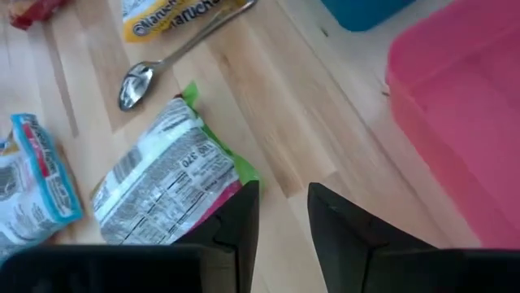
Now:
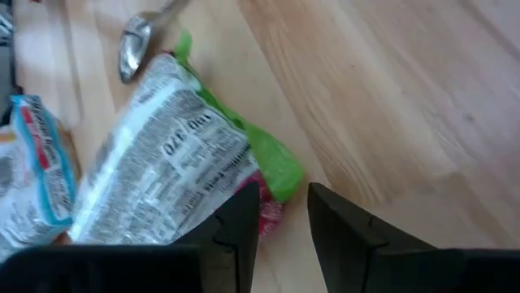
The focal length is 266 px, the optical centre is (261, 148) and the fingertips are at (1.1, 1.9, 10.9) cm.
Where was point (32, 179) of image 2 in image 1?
[35, 185]
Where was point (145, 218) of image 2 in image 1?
[164, 204]
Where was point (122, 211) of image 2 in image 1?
[145, 199]
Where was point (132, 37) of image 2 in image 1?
[135, 78]
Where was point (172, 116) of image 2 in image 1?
[188, 144]
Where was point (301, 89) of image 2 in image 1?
[261, 128]
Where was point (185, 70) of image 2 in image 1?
[193, 111]
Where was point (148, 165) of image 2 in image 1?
[169, 172]
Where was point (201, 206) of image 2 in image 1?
[202, 200]
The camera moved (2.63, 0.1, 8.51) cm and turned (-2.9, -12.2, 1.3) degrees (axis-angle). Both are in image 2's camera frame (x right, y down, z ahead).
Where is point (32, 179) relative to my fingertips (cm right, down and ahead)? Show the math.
Same point in image 1: (35, 185)
Lens distortion: small
Without the rotation = (35, 185) rotated by (2.9, 12.2, -1.3) degrees = (120, 171)
Parallax in x = 120 - 32 = 88 px
Pixels from centre = 120 - 261 = -141 px
Depth = (focal length * move right - pixels from centre * move ahead) / parallax = (266 * 2.63 - (-141) * 8.51) / 88 = (699.58 - (-1199.91)) / 88 = 1899.49 / 88 = 21.6 cm
Right of the camera ~ -18.8 cm
Down from the camera ~ 2.6 cm
From the fingertips = (right, down, depth) - fingertips = (-18.8, 2.6, 21.6) - (1.1, 1.9, 10.9) = (-19.9, 0.7, 10.7) cm
Between the fingers? no
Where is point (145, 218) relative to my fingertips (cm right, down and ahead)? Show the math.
Same point in image 1: (164, 204)
Lens distortion: small
Without the rotation = (164, 204) rotated by (2.9, 12.2, -1.3) degrees = (226, 189)
Parallax in x = 226 - 145 = 81 px
Pixels from centre = 226 - 261 = -35 px
Depth = (focal length * move right - pixels from centre * move ahead) / parallax = (266 * 2.63 - (-35) * 8.51) / 81 = (699.58 - (-297.85)) / 81 = 997.43 / 81 = 12.3 cm
Right of the camera = (x - centre x) * depth / focal length = (145 - 261) * 12.3 / 266 = -5.4 cm
Down from the camera = (y - centre y) * depth / focal length = (218 - 148) * 12.3 / 266 = 3.2 cm
From the fingertips = (right, down, depth) - fingertips = (-5.4, 3.2, 12.3) - (1.1, 1.9, 10.9) = (-6.5, 1.3, 1.4) cm
Between the fingers? no
